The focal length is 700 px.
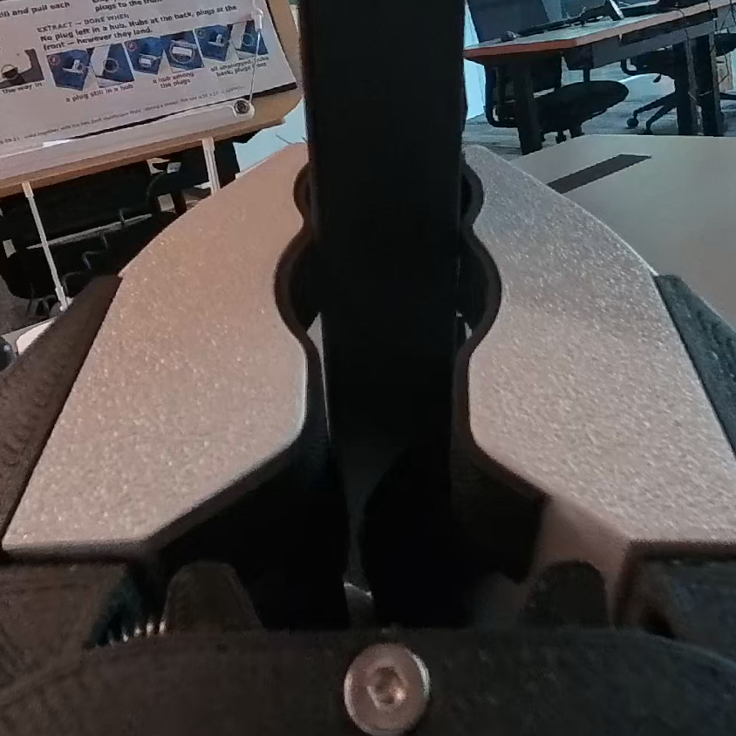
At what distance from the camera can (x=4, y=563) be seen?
6.8 cm

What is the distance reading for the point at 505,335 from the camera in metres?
0.085

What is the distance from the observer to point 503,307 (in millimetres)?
88

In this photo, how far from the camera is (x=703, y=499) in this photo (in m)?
0.070

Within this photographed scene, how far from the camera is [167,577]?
69mm

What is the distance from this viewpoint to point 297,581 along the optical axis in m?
0.117

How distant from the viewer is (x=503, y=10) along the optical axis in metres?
3.035
